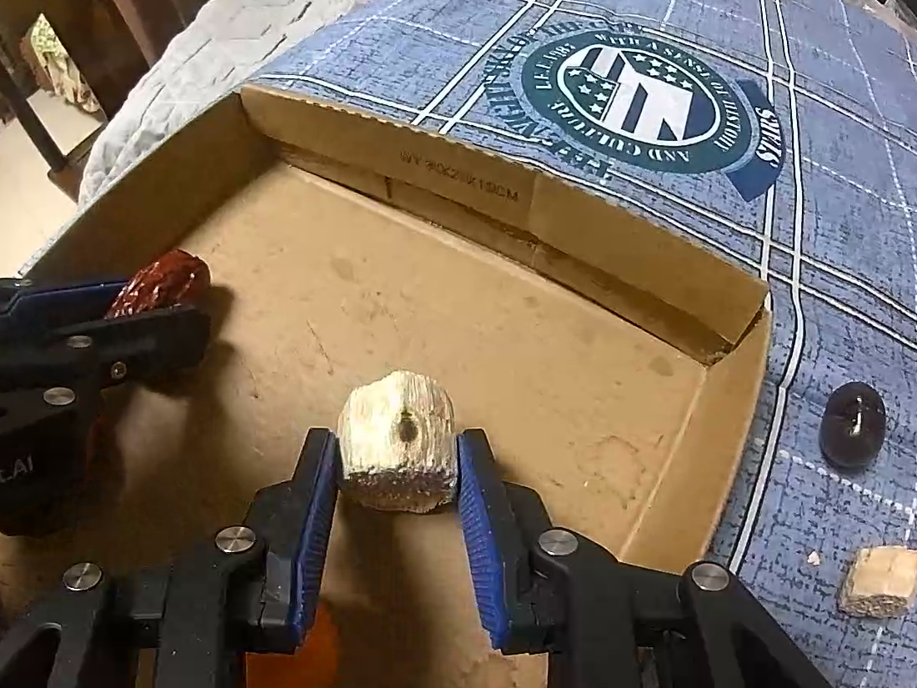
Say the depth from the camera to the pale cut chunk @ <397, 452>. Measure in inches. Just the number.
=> 4.1
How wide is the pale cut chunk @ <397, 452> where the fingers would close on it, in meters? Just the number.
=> 0.026
